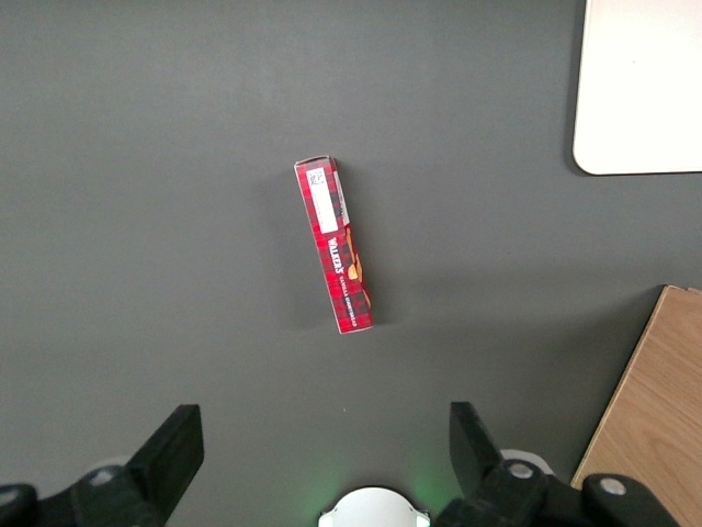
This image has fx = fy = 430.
vertical aim offset for the tartan-red cookie box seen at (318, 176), gripper frame ... 0.103 m up
L/R offset from the fingertips to the tartan-red cookie box ... 0.026 m left
